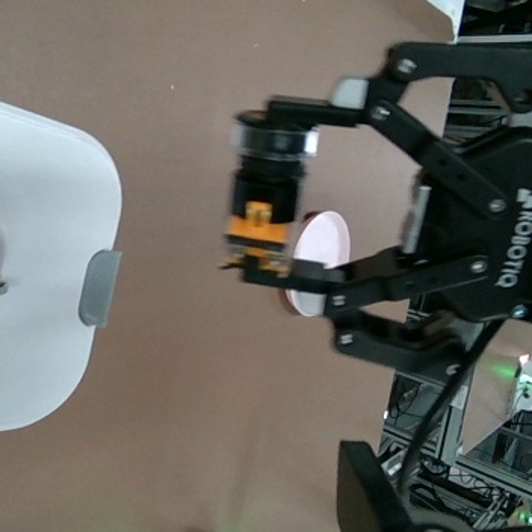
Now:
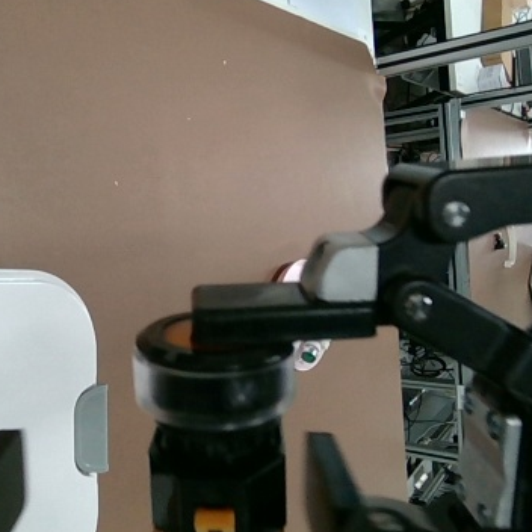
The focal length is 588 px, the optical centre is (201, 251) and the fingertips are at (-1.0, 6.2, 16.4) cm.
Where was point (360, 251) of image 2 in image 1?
[356, 81]
